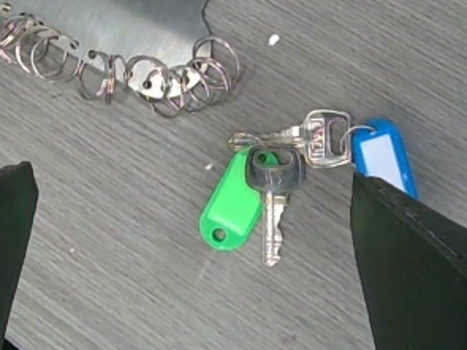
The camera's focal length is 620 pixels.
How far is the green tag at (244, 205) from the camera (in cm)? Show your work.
Physical size ≈ 2.2 cm
Opposite edges: (216, 190), (260, 214)
Apparent size = √((260 - 216)² + (214 - 190)²) = 50 px
Depth = focal length × physical size / apparent size = 620 × 2.2 / 50 = 27.3 cm
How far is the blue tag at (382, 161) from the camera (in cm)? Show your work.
Physical size ≈ 2.1 cm
Opposite edges: (355, 168), (407, 155)
Apparent size = √((407 - 355)² + (168 - 155)²) = 54 px
Depth = focal length × physical size / apparent size = 620 × 2.1 / 54 = 24.1 cm
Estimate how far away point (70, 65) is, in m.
0.29
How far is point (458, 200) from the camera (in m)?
0.25
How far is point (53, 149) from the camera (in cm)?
29.1
